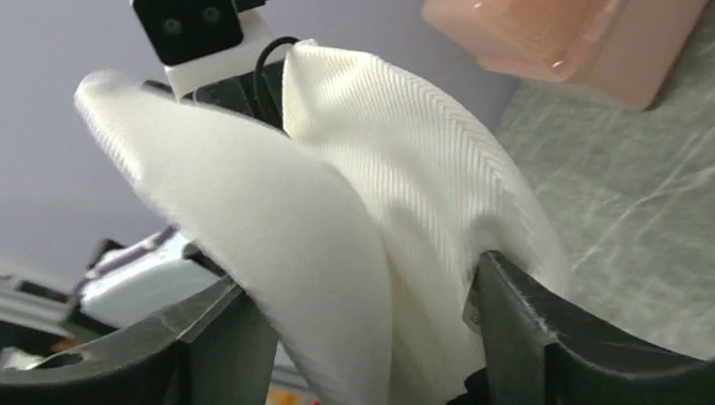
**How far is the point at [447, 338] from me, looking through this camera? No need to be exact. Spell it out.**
Fifteen centimetres

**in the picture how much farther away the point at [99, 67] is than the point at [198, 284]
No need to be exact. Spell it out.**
Thirty centimetres

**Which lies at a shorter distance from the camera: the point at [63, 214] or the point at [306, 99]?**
The point at [306, 99]

